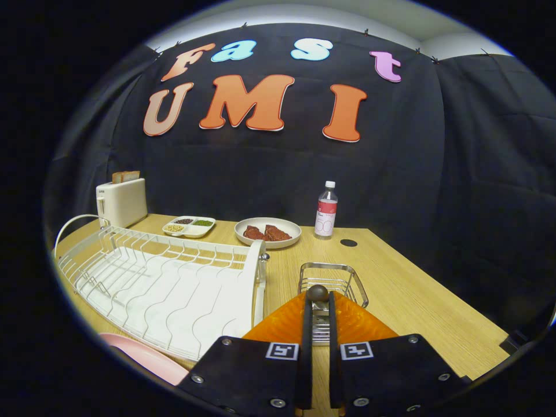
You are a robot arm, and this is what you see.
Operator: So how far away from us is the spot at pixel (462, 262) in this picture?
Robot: 48.6cm from the camera.
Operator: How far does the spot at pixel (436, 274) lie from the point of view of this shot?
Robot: Close to 60.2cm.
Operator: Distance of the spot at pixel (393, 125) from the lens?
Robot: The camera is 59.8cm from the spot at pixel (393, 125).
